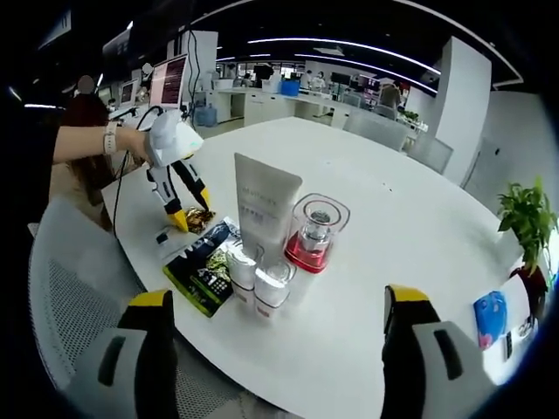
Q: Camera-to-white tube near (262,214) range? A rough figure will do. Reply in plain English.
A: That's 15 centimetres.
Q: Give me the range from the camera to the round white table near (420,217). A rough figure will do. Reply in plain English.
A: The depth is 40 centimetres.
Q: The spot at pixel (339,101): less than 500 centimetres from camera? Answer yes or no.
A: Yes
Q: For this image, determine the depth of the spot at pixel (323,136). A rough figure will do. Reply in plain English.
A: Looks like 83 centimetres.
